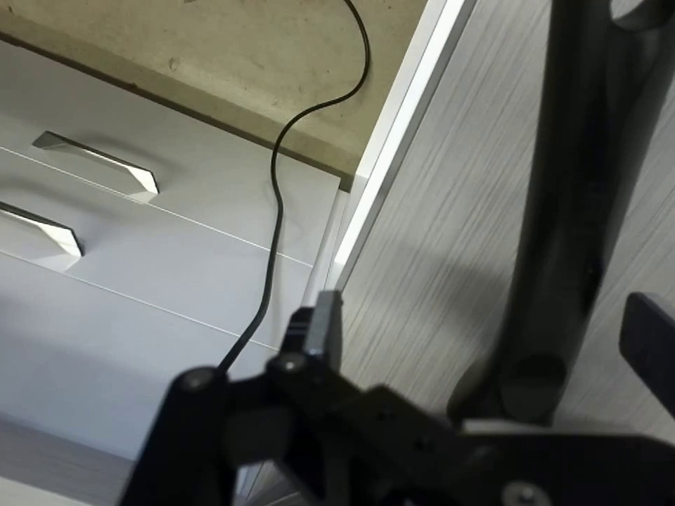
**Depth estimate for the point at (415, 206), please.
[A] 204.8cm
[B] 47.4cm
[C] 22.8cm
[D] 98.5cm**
[C] 22.8cm

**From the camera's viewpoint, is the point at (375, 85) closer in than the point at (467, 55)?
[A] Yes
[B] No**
[B] No

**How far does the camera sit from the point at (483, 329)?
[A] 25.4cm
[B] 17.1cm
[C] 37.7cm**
[A] 25.4cm

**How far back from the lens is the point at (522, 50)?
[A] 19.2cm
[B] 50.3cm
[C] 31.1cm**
[A] 19.2cm

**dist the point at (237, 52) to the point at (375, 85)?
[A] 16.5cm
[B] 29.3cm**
[B] 29.3cm

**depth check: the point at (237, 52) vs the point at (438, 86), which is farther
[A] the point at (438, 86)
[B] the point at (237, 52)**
[B] the point at (237, 52)

